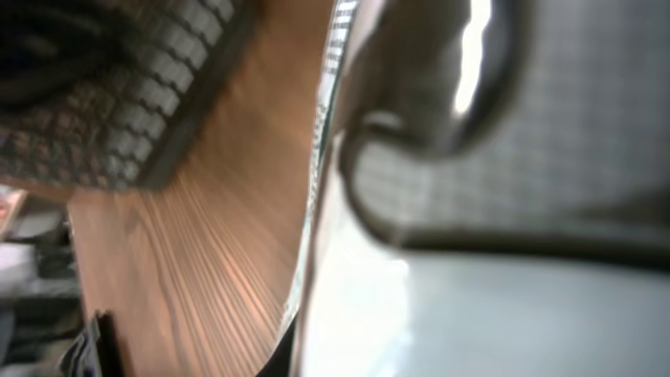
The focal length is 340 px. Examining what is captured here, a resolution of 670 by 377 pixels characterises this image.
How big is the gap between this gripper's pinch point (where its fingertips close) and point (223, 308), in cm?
28.1

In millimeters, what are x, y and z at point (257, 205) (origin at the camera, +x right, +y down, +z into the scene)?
(-78, 19, 353)

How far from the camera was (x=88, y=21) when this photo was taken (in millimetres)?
337

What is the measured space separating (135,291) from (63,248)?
217.1cm

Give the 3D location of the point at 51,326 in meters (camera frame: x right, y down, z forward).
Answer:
(-1.475, 0.731, 1.771)

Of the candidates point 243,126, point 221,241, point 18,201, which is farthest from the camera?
point 18,201

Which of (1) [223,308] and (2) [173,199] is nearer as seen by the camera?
(1) [223,308]

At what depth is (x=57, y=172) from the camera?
40.8 cm

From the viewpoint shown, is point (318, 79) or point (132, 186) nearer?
point (318, 79)

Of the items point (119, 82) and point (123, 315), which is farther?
point (123, 315)

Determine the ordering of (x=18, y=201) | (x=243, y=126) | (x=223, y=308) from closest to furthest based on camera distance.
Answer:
(x=223, y=308)
(x=243, y=126)
(x=18, y=201)

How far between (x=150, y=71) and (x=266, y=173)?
0.197m

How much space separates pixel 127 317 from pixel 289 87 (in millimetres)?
367

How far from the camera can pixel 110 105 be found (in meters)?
0.395

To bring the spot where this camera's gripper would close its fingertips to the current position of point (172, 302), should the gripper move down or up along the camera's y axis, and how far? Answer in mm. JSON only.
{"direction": "down", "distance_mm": 99}

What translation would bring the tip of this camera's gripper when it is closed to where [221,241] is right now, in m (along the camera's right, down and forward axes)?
(-0.121, 0.024, 0.277)

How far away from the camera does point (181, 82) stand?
434 millimetres

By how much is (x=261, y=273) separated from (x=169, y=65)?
0.282 meters

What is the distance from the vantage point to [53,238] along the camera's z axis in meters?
2.077

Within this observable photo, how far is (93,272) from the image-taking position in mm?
544

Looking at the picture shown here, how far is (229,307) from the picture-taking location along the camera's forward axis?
0.334 meters

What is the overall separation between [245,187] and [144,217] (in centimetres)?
22.0

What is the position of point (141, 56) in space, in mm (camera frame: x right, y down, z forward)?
(-219, -151, 388)

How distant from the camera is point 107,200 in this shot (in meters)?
0.602

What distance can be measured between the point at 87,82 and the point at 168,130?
0.344ft

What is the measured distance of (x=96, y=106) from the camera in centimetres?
38.7
